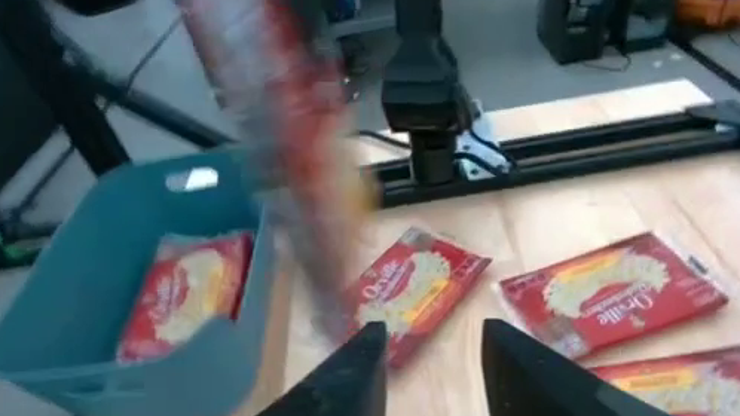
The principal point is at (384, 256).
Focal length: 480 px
### To reach the yellow butter label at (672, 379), what x, y, z offset in millimeters should be added to the fingertip position? Axes are the camera's: x right, y up, z backward.
[205, -73, -250]

